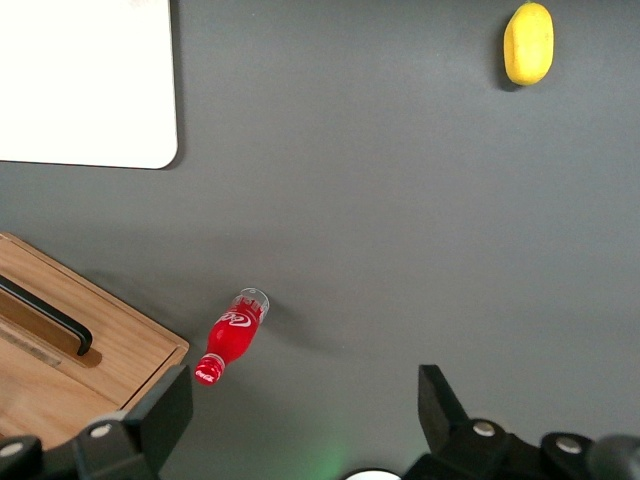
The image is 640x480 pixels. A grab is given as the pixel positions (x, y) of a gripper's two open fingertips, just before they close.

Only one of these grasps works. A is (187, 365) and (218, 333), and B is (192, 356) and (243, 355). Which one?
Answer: B

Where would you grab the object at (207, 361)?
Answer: [[190, 361], [243, 351]]

